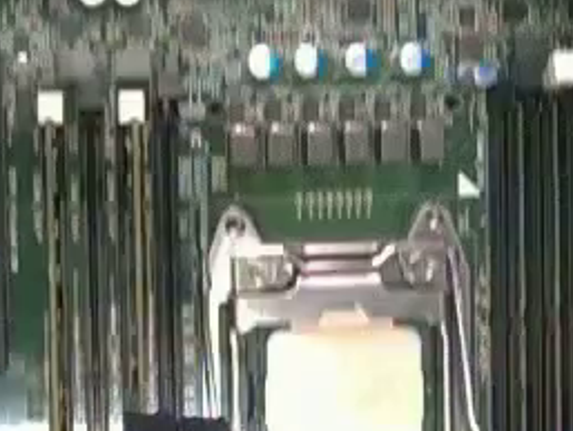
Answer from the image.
Q1. The surface at x=319, y=161 — depth? (Unit: cm) Tell me briefly.
A1. Close to 24.7 centimetres.

Q2. What's the z-distance of the surface at x=273, y=286 from the camera? (Unit: cm) Tell me briefly.
A2. About 25.0 centimetres.

Q3. Please compute the straight-line distance between the surface at x=518, y=99 and the surface at x=244, y=208. (Unit: cm) Tell me briefly.
A3. Looks like 8.2 centimetres.

Q4. What is the distance between the camera and the surface at x=371, y=407? (Unit: cm) Tell me briefly.
A4. The depth is 25.6 centimetres.

